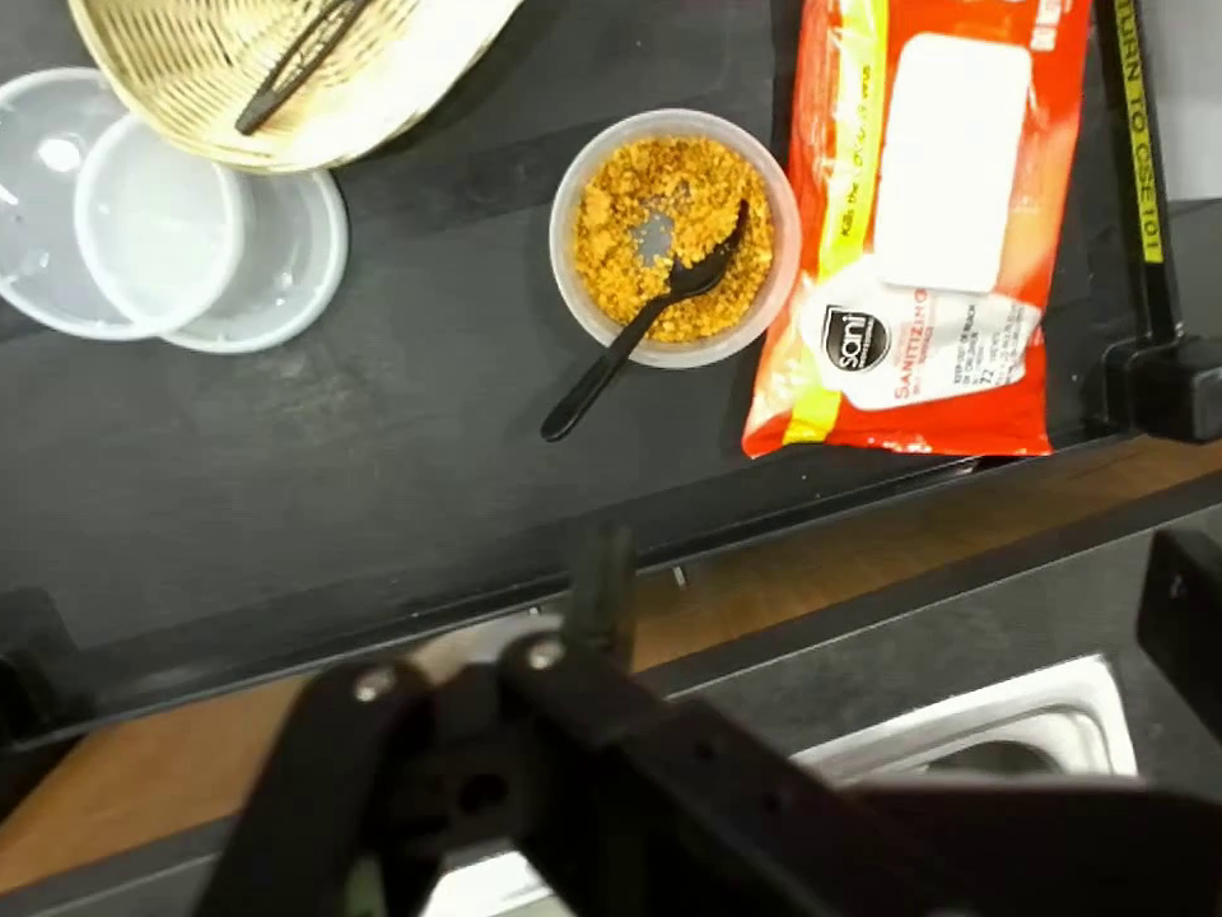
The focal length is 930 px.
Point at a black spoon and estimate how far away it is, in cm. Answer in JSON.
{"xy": [695, 278], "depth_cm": 47.7}
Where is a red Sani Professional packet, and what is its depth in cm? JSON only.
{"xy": [938, 93], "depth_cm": 43.1}
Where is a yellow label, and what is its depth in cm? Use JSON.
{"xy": [1142, 170], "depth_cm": 49.9}
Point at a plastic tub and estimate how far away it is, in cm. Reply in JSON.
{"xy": [672, 122], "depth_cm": 45.6}
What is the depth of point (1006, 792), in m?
0.093
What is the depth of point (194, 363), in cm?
46.5
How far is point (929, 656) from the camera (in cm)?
39.4
